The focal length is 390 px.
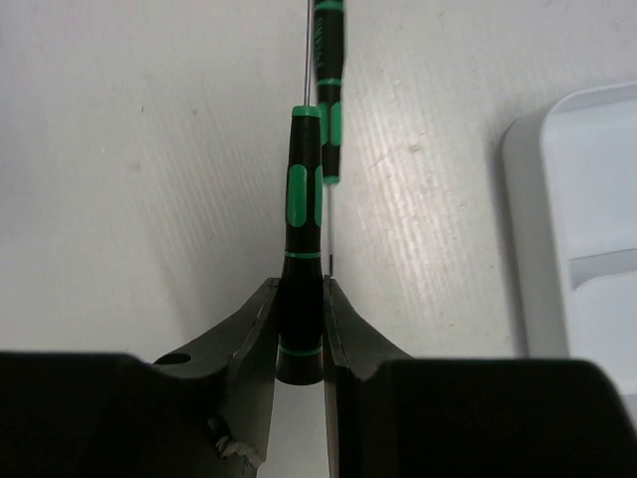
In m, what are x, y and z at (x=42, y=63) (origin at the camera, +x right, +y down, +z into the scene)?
(-0.149, -0.098, 0.208)

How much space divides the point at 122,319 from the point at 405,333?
0.160m

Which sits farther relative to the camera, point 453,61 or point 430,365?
point 453,61

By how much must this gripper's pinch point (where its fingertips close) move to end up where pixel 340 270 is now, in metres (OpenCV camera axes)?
(0.018, -0.003, 0.063)

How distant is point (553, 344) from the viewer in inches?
7.22

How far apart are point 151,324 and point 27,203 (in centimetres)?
9.7

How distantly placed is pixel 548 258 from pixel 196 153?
18.2cm

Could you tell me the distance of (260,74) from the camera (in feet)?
0.666

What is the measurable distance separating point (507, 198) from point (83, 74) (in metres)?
0.236

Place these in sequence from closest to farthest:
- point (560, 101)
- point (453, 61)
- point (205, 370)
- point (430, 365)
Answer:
1. point (430, 365)
2. point (205, 370)
3. point (560, 101)
4. point (453, 61)

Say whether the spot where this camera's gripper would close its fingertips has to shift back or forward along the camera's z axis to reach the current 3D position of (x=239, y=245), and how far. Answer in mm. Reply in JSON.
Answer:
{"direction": "forward", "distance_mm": 64}

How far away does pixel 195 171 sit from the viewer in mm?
210

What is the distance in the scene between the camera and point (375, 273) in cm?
21.1

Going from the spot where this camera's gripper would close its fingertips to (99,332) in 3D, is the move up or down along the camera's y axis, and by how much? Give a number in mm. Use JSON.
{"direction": "down", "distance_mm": 34}

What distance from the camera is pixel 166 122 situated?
208 millimetres

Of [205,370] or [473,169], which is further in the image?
[473,169]

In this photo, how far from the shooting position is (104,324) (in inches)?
8.72

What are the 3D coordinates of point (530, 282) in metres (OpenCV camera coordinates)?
(0.108, 0.019, 0.198)

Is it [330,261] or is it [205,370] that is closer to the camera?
[205,370]

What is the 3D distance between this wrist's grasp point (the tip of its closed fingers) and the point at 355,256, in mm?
68

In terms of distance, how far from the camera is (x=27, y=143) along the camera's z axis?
0.213 m

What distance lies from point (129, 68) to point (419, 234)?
178 mm

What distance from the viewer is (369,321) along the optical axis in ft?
0.704

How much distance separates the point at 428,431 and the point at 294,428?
0.214 m

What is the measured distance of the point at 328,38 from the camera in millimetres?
169

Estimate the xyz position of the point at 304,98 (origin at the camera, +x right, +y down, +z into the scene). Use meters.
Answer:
(-0.008, -0.077, 0.203)

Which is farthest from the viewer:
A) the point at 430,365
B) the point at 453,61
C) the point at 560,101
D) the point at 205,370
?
the point at 453,61
